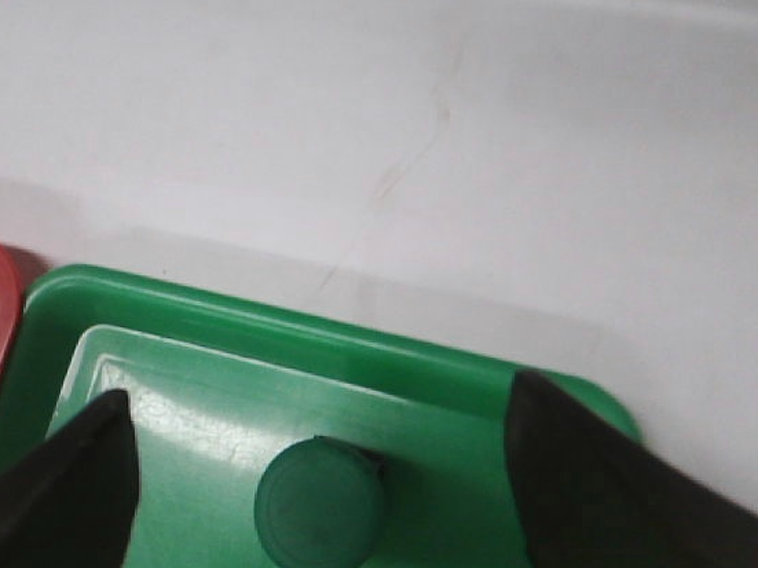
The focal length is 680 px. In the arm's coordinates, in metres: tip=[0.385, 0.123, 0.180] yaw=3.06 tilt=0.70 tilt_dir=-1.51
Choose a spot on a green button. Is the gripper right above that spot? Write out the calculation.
Green button: at (319, 506)
Where the gripper would land: (365, 453)
Offset right in the image ≈ -0.014 m
Offset up in the image ≈ -0.014 m
Image right, in the arm's axes = (cos(yaw), sin(yaw)) = (cos(3.06), sin(3.06)) = (-0.997, 0.082)
Image up, in the arm's axes = (-sin(yaw), cos(yaw)) = (-0.082, -0.997)
Move = offset right × image right + offset up × image up = -0.014 × (-0.997, 0.082) + (-0.014) × (-0.082, -0.997) = (0.015, 0.013) m
New position = tip + move = (0.385, 0.123) + (0.015, 0.013) = (0.400, 0.136) m
Length of the move = √(0.015² + 0.013²) = 0.01985 m
Lined up (within 0.02 m)? 0.01985 < 0.02, so yes
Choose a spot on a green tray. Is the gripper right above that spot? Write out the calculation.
Green tray: at (230, 380)
Where the gripper would land: (365, 453)
Offset right in the image ≈ -0.061 m
Offset up in the image ≈ 0.034 m
Image right, in the arm's axes = (cos(yaw), sin(yaw)) = (cos(3.06), sin(3.06)) = (-0.997, 0.082)
Image up, in the arm's axes = (-sin(yaw), cos(yaw)) = (-0.082, -0.997)
Move = offset right × image right + offset up × image up = -0.061 × (-0.997, 0.082) + 0.034 × (-0.082, -0.997) = (0.058, -0.039) m
New position = tip + move = (0.385, 0.123) + (0.058, -0.039) = (0.443, 0.084) m
Length of the move = √(0.058² + (-0.039)²) = 0.070 m
Lined up (within 0.02 m)? 0.070 ≥ 0.02, so no
